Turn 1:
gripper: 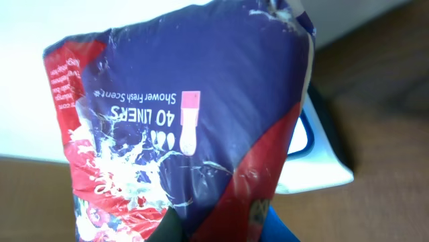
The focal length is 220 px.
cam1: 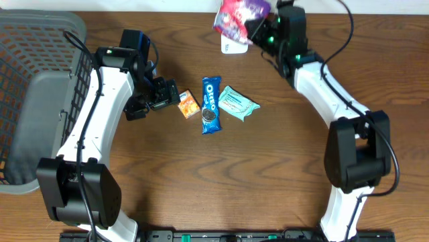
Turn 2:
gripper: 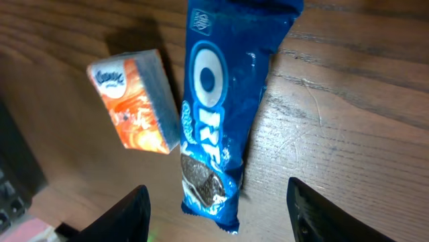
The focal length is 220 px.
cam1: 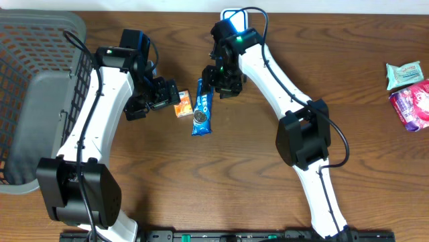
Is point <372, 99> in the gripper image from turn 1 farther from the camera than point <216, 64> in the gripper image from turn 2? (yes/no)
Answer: Yes
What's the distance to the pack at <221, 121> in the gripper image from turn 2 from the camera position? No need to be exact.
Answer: Approx. 12 centimeters
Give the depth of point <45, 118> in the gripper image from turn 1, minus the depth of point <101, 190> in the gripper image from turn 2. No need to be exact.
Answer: 9 centimeters
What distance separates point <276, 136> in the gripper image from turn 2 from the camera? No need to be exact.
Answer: Approx. 15 centimeters
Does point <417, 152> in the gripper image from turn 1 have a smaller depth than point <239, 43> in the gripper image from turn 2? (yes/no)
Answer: No
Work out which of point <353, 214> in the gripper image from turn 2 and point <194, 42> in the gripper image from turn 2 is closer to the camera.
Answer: Point <194, 42> in the gripper image from turn 2
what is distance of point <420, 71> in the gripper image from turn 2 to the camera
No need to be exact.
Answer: Approx. 10 centimeters
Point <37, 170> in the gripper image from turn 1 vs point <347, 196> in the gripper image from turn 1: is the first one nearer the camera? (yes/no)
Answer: No
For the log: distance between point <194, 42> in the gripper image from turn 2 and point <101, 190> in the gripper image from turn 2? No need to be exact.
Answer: Approx. 29 centimeters
